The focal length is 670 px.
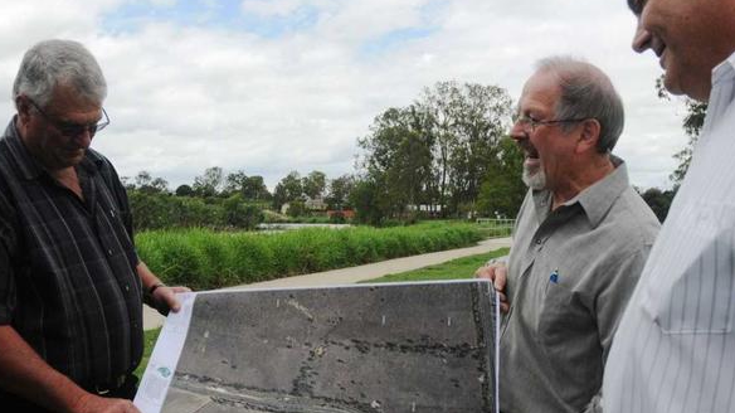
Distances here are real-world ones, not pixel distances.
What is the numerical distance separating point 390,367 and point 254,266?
11.5 meters

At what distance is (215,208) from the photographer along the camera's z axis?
2228cm

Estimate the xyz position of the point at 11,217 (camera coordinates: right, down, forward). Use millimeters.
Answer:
(-1054, 32, 1957)

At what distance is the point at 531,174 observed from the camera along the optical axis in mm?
2345

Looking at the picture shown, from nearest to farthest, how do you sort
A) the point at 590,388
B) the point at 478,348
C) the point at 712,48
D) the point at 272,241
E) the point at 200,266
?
the point at 712,48 → the point at 478,348 → the point at 590,388 → the point at 200,266 → the point at 272,241

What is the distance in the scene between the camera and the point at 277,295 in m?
1.89

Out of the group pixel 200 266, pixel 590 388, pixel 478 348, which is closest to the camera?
pixel 478 348

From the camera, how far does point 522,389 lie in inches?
82.4

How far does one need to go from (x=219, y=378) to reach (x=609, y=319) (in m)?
1.10

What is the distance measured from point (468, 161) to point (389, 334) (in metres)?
57.2

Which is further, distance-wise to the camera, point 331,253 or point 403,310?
point 331,253

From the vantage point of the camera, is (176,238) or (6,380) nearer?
(6,380)

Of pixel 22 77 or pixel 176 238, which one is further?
pixel 176 238

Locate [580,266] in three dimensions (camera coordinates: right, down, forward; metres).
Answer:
(0.63, 0.18, 1.99)

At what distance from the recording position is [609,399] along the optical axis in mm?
1016

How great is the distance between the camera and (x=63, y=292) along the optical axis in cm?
199

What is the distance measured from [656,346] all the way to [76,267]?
1.75 m

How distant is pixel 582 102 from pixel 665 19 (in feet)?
3.52

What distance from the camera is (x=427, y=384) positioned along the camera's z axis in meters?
1.64

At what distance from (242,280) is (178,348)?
420 inches

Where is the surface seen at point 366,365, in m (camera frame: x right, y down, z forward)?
(0.00, 0.41, 1.71)

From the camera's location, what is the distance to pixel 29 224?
1.98 m

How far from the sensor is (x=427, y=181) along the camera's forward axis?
57.4 meters
